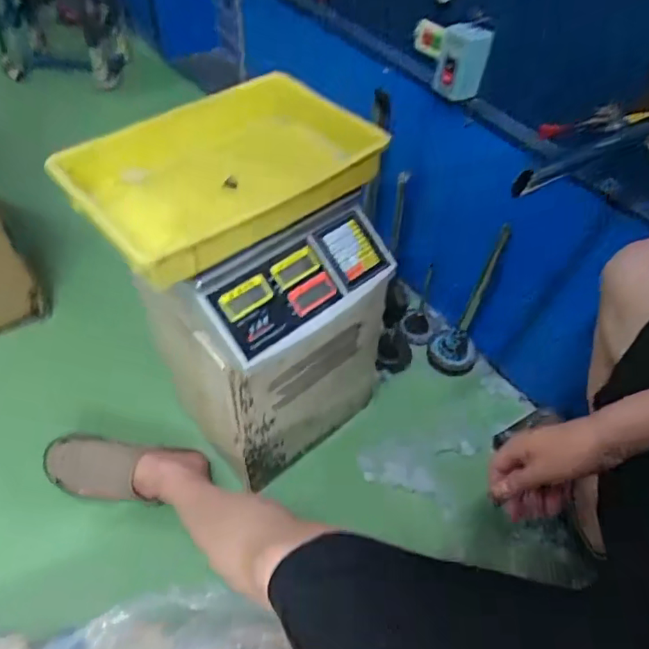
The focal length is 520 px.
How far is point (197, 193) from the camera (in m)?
0.61
